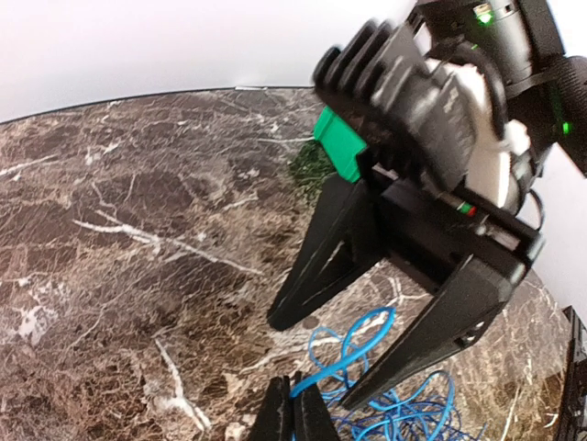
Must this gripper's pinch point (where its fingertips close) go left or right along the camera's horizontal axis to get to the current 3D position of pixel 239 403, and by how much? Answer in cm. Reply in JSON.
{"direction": "left", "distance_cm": 3.4}

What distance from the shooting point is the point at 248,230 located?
29.1 centimetres

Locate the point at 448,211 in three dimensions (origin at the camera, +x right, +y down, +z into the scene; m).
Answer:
(0.066, -0.004, 0.117)

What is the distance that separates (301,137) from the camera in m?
0.429

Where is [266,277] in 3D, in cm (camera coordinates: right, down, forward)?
(-1.7, 4.7, 26.7)

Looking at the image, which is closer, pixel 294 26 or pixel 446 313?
pixel 446 313

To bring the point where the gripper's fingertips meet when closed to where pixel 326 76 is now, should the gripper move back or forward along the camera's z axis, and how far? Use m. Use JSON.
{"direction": "back", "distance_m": 0.022}

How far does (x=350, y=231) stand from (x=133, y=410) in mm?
174

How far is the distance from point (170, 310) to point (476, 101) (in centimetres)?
22.2

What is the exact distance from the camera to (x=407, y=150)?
0.075 m

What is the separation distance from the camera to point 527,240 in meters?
0.097

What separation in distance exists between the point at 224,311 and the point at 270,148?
223mm

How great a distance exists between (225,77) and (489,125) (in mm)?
468

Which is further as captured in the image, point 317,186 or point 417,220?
point 317,186

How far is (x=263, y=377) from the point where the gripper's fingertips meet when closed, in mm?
133

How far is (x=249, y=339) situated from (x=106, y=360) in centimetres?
10.6

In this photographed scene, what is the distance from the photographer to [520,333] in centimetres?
35.6

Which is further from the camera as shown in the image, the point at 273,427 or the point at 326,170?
the point at 326,170

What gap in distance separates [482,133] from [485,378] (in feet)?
1.104

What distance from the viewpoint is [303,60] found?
1.748 feet

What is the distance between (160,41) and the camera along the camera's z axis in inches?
13.59

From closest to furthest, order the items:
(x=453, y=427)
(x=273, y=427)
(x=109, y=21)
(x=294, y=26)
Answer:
(x=273, y=427), (x=453, y=427), (x=109, y=21), (x=294, y=26)

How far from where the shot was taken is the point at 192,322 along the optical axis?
0.216 metres

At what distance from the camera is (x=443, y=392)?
9.95 inches

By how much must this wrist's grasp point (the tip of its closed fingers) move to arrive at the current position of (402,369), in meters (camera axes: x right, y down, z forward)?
(0.042, 0.002, 0.013)

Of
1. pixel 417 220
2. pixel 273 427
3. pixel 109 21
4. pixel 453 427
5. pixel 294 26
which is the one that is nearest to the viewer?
pixel 273 427

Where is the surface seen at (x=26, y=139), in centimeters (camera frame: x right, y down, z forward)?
(-27.4, -8.7, 24.6)
